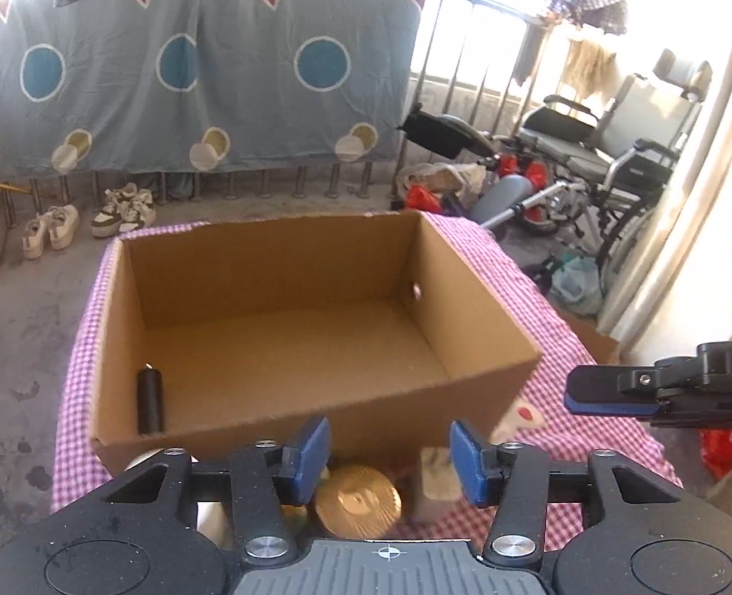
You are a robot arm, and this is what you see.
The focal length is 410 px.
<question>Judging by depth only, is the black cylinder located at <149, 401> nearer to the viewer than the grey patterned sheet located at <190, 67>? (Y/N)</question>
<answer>Y.</answer>
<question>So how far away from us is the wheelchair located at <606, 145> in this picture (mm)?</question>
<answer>It's roughly 1399mm from the lens.</answer>
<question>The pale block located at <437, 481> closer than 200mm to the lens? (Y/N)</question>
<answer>N.</answer>
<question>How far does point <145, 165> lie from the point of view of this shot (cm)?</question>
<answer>I'd estimate 133.6cm.</answer>
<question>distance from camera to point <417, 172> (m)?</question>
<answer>Depth: 1.697m.</answer>
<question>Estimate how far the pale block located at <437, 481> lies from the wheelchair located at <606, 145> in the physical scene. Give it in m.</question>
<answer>roughly 1.639m</answer>
